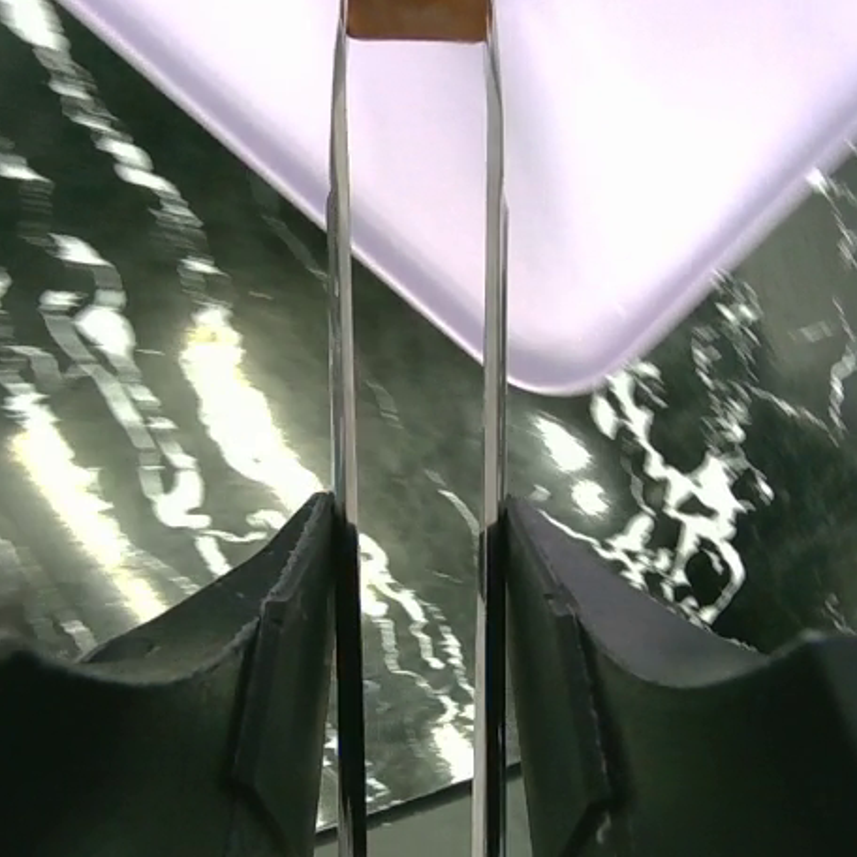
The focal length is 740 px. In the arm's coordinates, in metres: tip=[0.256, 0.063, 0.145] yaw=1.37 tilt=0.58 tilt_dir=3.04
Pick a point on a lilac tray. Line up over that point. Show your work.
Lilac tray: at (681, 89)
Where the gripper would land: (447, 365)
Offset right in the image ≈ 0.078 m
Offset up in the image ≈ 0.094 m
Image right, in the arm's axes = (cos(yaw), sin(yaw)) = (cos(1.37), sin(1.37)) = (0.199, 0.980)
Image up, in the arm's axes = (-sin(yaw), cos(yaw)) = (-0.980, 0.199)
Move = offset right × image right + offset up × image up = 0.078 × (0.199, 0.980) + 0.094 × (-0.980, 0.199) = (-0.077, 0.095) m
Target = tip + move = (0.256, 0.063) + (-0.077, 0.095) = (0.179, 0.158) m
Length of the move = √((-0.077)² + 0.095²) = 0.122 m
Lined up before moving (within 0.02 m)? 0.122 ≥ 0.02, so no
